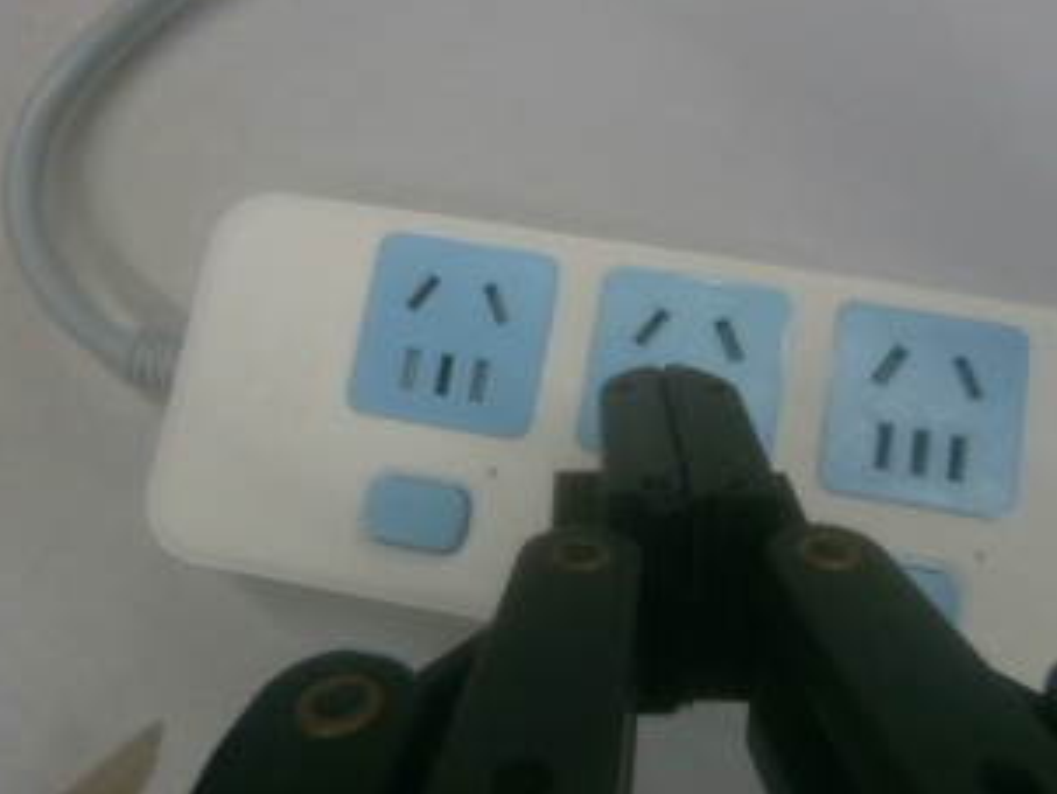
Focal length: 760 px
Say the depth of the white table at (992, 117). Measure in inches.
6.7
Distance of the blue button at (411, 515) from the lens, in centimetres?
13.1
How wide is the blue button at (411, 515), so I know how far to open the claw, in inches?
0.5
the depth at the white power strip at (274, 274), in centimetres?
14.0
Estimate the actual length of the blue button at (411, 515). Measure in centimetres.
1.8
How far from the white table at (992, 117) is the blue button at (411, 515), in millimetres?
152
